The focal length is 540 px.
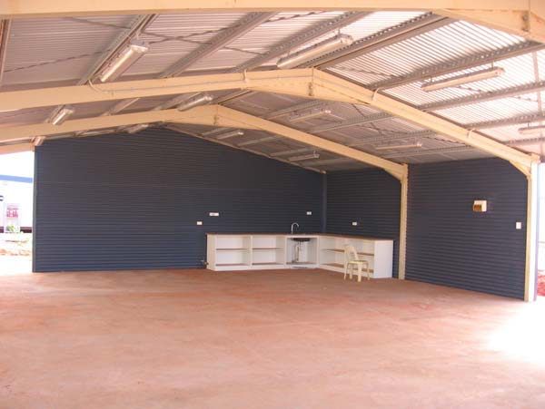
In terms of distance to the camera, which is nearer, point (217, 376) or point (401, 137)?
point (217, 376)

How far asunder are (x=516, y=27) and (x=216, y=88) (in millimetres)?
4288

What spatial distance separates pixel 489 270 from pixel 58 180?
9934 mm

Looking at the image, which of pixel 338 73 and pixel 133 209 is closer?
pixel 338 73

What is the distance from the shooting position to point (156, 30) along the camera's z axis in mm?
5680

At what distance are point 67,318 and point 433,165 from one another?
8587 millimetres

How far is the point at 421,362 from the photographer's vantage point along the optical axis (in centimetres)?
595

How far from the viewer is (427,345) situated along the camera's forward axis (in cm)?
670

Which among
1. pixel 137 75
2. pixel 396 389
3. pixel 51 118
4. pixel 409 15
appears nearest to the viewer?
pixel 396 389

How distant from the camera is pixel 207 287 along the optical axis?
1101 cm

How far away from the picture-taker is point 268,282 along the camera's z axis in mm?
12031

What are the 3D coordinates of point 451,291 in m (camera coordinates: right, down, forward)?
(3.76, 1.83, 11.31)

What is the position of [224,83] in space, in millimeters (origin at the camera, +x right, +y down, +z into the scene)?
(-694, -1758, 7852)

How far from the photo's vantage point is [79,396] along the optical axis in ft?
15.1

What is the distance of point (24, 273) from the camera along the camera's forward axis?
12484 millimetres

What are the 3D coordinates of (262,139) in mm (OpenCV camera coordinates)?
(-262, -1640, 13531)

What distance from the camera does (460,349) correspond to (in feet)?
21.5

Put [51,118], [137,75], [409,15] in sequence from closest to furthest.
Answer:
[409,15]
[137,75]
[51,118]

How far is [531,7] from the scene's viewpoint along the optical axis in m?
4.67

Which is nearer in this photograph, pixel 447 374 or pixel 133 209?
pixel 447 374

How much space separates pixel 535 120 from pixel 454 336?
3702mm

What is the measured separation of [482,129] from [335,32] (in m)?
4.32

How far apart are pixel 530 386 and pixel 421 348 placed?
5.02 ft
